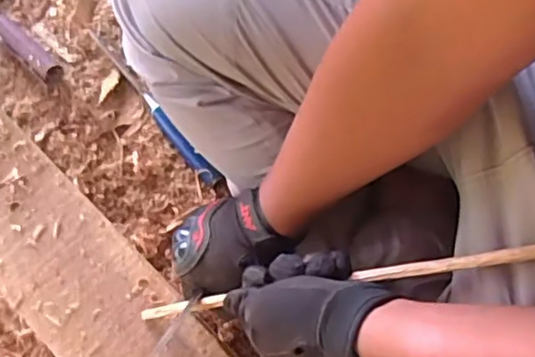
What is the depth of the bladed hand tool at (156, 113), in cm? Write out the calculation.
Opposite edges: (89, 34), (216, 183)
Physical size parallel to the image plane ≈ 21.9 cm
Apparent size = √((216 - 89)² + (183 - 34)²) = 196 px
Focal length ≈ 610 px
Distance from the camera = focal length × physical size / apparent size = 610 × 21.9 / 196 = 68.2 cm
